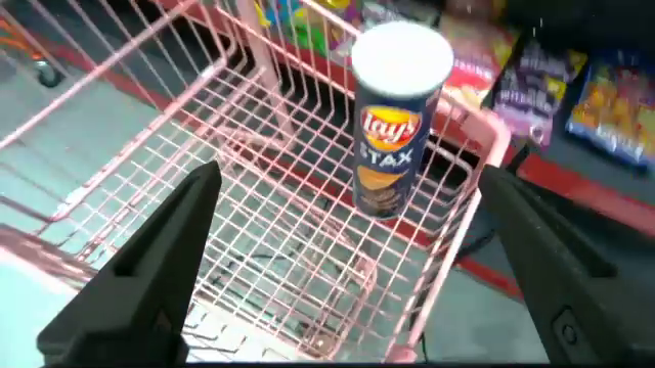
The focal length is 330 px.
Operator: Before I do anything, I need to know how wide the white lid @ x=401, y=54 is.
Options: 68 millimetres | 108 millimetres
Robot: 68 millimetres
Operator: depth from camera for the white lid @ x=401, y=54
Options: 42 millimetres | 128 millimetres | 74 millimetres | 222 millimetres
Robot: 222 millimetres
